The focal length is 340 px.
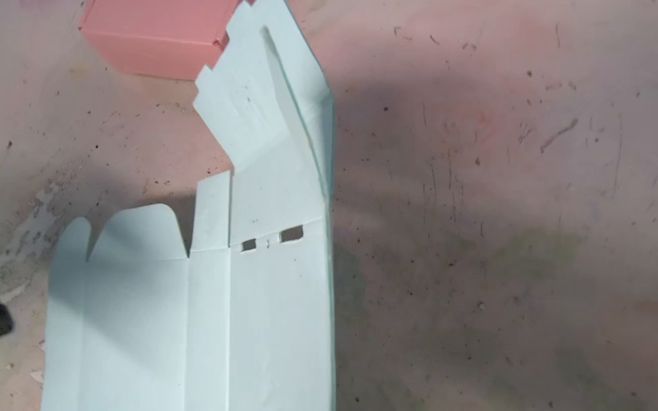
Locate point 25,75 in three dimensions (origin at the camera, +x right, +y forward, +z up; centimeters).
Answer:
(-33.3, 39.6, 13.0)

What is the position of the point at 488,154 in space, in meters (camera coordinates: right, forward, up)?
(0.104, 0.231, 0.030)

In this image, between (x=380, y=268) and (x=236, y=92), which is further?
(x=380, y=268)

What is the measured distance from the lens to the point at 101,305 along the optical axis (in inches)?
9.82

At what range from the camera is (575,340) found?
0.18 m

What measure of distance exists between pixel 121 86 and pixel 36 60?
5.40 inches

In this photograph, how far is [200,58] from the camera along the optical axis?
290mm

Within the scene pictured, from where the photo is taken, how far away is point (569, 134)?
0.730 feet

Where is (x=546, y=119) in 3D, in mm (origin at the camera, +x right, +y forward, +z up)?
(139, 230, 50)

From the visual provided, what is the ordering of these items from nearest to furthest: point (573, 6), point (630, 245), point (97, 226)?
point (630, 245) → point (573, 6) → point (97, 226)

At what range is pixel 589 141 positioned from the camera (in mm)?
218

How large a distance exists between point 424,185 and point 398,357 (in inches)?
4.21

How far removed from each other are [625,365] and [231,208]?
8.98 inches

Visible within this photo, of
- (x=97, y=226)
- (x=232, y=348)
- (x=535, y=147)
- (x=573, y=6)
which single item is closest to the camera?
(x=232, y=348)

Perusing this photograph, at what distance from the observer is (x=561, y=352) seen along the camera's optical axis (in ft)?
0.59

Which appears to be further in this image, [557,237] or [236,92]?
[557,237]

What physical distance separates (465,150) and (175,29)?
236mm

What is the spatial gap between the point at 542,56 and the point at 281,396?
258 millimetres

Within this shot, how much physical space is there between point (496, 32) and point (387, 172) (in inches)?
4.77

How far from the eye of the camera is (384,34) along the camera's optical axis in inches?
11.25

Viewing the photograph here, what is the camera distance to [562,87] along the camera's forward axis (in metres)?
0.23

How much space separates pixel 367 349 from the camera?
0.21m

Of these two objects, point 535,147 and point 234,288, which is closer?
point 234,288
